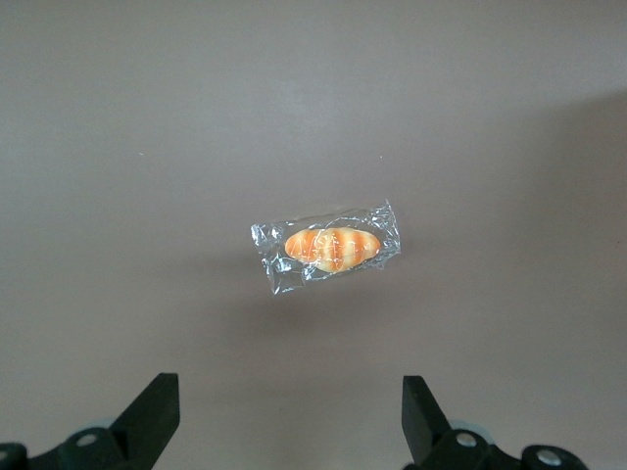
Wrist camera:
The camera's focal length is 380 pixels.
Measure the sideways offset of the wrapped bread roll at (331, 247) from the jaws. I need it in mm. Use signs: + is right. 35
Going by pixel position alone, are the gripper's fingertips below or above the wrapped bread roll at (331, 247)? below
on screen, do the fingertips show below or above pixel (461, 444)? above
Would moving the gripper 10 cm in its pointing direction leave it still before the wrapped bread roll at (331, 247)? yep
